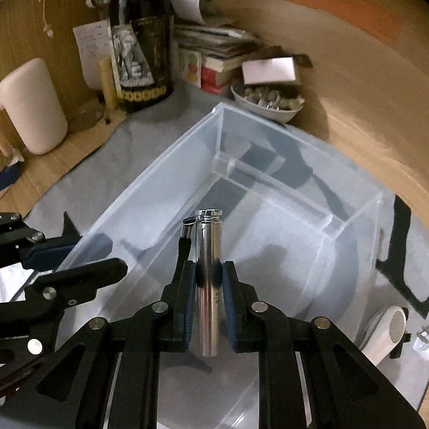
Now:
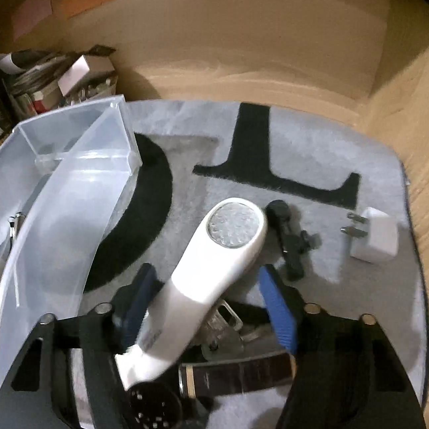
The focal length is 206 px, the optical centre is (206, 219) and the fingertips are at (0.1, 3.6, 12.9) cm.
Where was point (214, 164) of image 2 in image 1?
[381, 259]
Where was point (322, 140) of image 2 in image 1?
out of view
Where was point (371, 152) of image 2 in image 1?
out of view
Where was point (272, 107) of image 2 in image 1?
[412, 210]
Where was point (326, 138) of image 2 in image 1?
out of view
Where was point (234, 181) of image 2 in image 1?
[388, 280]
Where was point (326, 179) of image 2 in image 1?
[422, 293]
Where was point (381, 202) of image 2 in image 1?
out of view
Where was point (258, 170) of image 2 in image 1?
[398, 274]
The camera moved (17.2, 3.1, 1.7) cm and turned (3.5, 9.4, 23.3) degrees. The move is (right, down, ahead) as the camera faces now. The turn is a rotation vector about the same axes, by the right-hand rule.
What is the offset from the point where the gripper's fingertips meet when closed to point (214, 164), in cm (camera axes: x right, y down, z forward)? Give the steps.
Same point in image 1: (381, 259)
Lens distortion: too large to triangulate
Estimated depth ≈ 18.8 cm
Right of the camera = (x − centre x) × depth ÷ focal length = (214 − 206) × 18.8 ÷ 206 = 0.7 cm
Down from the camera = (y − centre y) × depth ÷ focal length = (164 − 219) × 18.8 ÷ 206 = -5.0 cm
Offset = (right, down, depth) − fingertips = (0.7, -5.0, 18.8) − (0.1, 3.6, 12.9) = (0.6, -8.6, 5.9) cm
If I closed now, would that point be between the fingertips? no
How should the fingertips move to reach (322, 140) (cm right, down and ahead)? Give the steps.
Same point in image 1: out of view, so can't triangulate
Estimated depth ≈ 19.7 cm
Right of the camera ≈ 13.2 cm
Down from the camera ≈ -9.0 cm
Offset = (right, down, depth) − fingertips = (13.2, -9.0, 19.7) − (0.1, 3.6, 12.9) = (13.1, -12.6, 6.8) cm
If I closed now, would that point be between the fingertips? no
